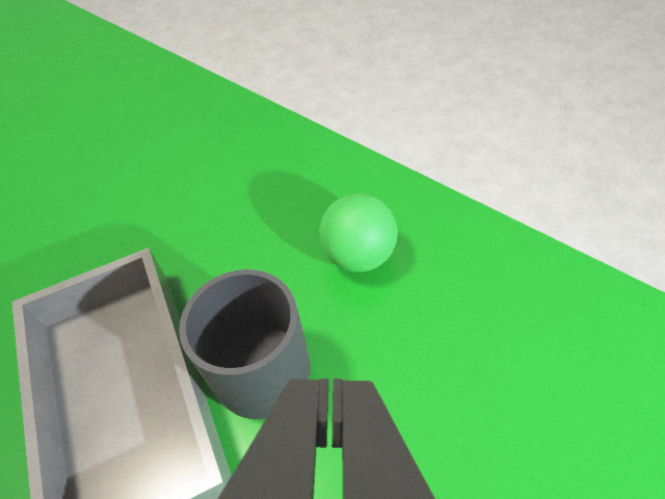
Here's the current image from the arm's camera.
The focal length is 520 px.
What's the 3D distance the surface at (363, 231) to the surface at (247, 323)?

about 0.119 meters

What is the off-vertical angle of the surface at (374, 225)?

about 54°

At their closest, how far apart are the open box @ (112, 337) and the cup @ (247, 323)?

about 0.008 meters

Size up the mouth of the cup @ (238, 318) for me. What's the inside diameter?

about 0.070 meters

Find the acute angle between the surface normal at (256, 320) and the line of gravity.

about 89°

